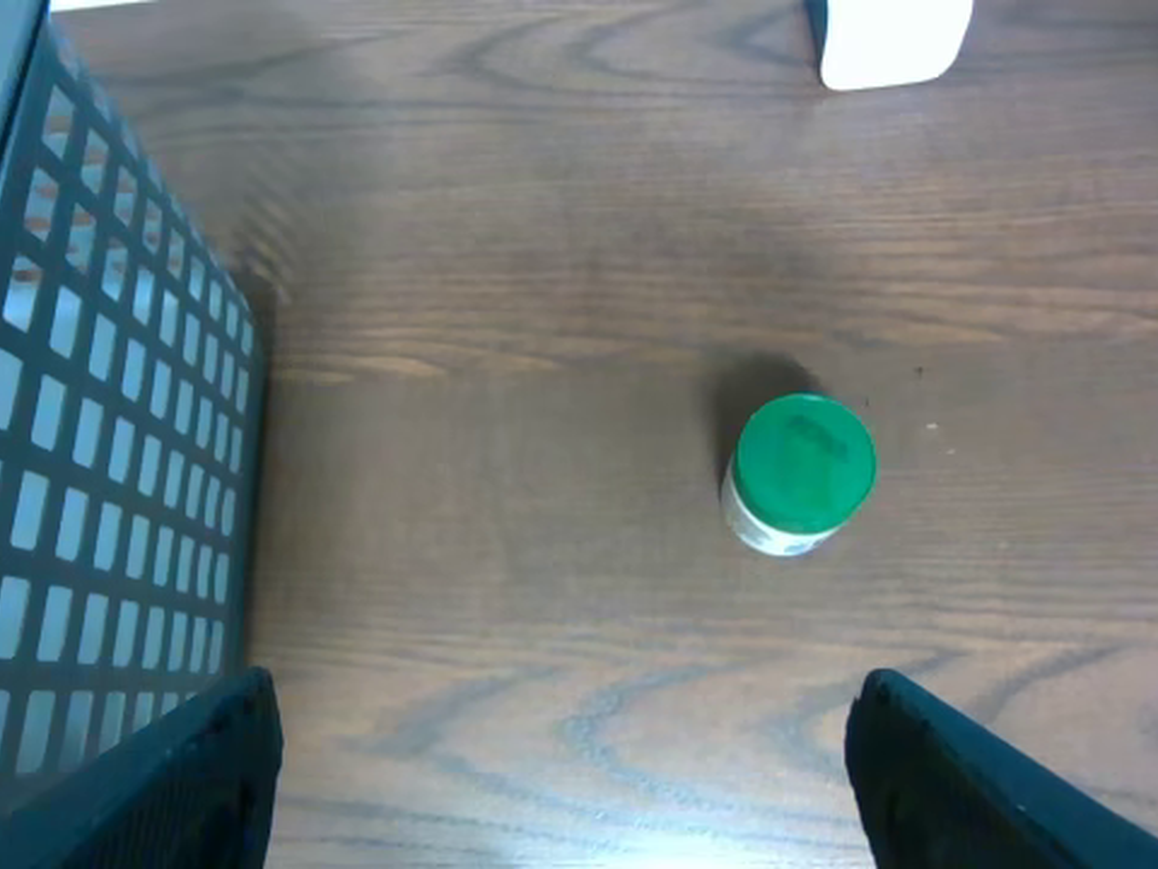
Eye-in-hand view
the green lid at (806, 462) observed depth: 37 centimetres
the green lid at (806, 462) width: 6 centimetres
